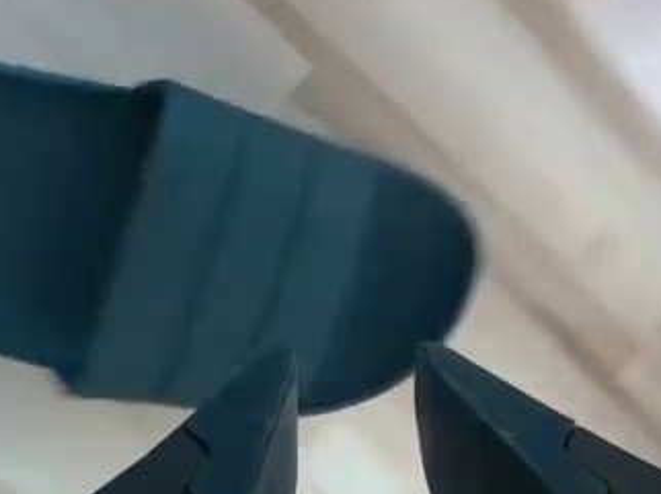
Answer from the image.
> How far forward, along the gripper's axis, is the black slide located at (113, 230) from the tips of the jaws? Measure in inches.
4.5 inches
> Gripper aimed at the black slide located at (113, 230), within 2 inches? Reply YES or NO.
NO
